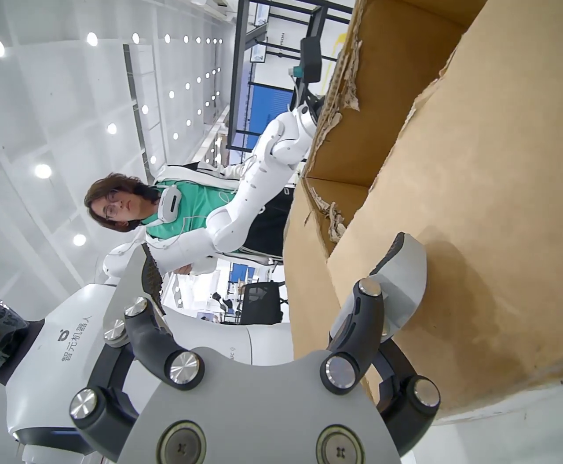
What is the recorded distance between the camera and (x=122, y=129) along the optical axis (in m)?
3.896

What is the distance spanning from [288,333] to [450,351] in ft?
1.416

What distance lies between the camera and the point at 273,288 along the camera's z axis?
1.698m

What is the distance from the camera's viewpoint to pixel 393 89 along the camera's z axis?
9.53 inches

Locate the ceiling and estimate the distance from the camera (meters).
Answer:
[66, 87], 2.887 meters

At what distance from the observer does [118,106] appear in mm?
3718

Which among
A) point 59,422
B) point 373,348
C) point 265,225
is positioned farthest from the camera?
point 265,225

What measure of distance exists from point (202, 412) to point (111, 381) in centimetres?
4.3

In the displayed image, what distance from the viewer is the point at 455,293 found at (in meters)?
0.087

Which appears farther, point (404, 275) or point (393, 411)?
point (404, 275)

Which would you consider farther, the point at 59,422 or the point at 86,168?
the point at 86,168

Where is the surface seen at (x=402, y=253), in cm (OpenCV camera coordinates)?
(5.7, 1.3, 8.9)

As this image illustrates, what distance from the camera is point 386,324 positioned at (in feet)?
0.265

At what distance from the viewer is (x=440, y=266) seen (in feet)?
0.314

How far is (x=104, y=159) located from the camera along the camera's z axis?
3720mm

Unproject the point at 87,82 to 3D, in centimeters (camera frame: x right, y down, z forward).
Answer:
(-291.9, -226.0, 313.8)

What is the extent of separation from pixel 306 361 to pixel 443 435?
28.1 centimetres

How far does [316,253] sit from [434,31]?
0.911 ft
